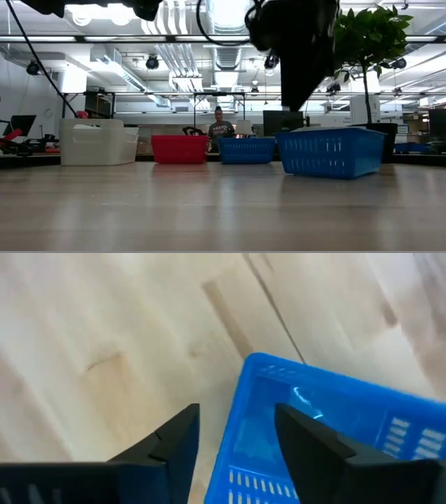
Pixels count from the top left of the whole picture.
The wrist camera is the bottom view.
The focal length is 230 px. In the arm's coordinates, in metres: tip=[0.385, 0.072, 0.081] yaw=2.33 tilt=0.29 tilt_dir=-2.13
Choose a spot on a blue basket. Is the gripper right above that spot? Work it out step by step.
Blue basket: at (348, 415)
Spot straight below the gripper: (241, 390)
Offset right in the picture ≈ 0.090 m
Offset up in the picture ≈ -0.020 m
Picture right, in the arm's axes = (cos(yaw), sin(yaw)) = (cos(2.33), sin(2.33)) = (-0.688, 0.725)
Picture up, in the arm's axes = (-sin(yaw), cos(yaw)) = (-0.725, -0.688)
Move = offset right × picture right + offset up × picture up = 0.090 × (-0.688, 0.725) + (-0.020) × (-0.725, -0.688) = (-0.047, 0.079) m
Target = tip + move = (0.385, 0.072) + (-0.047, 0.079) = (0.338, 0.151) m
Length of the move = √((-0.047)² + 0.079²) = 0.092 m
Lined up (within 0.02 m)? 0.092 ≥ 0.02, so no
